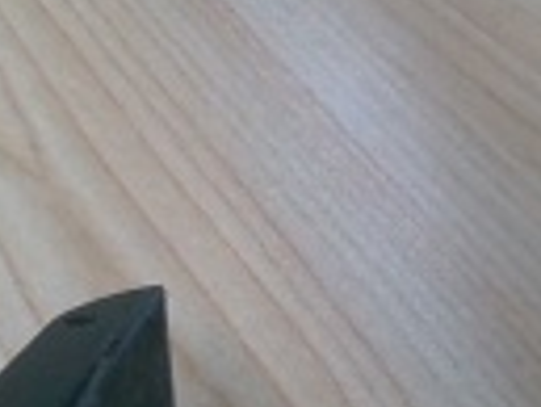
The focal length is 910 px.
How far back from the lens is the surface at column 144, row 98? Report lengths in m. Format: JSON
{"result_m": 0.136}

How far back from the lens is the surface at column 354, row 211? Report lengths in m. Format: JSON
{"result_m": 0.121}

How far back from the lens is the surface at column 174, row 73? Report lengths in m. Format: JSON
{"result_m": 0.139}

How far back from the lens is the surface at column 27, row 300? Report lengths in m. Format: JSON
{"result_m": 0.119}

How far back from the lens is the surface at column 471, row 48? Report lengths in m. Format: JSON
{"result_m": 0.135}

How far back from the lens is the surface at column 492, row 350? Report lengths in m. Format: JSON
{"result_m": 0.107}

